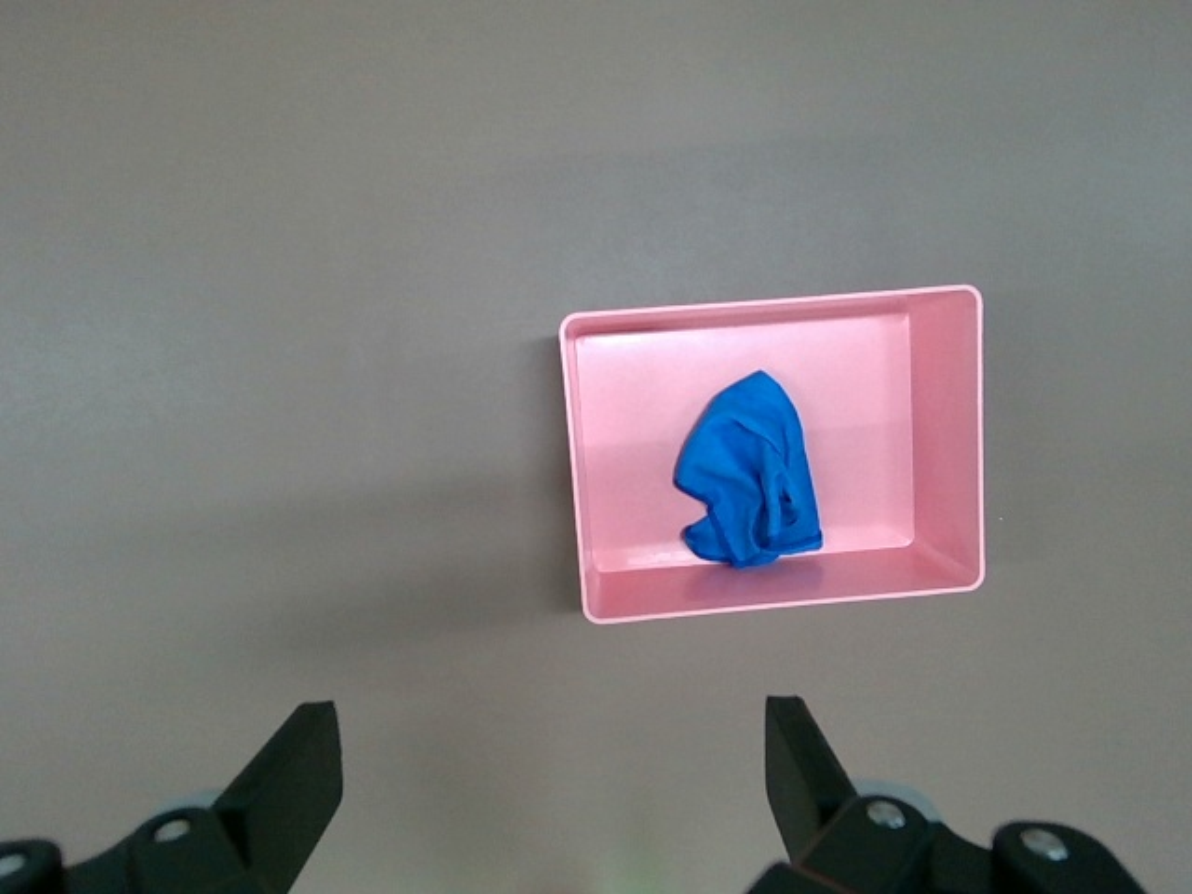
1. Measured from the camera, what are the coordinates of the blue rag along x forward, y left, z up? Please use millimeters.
(622, -122, -10)
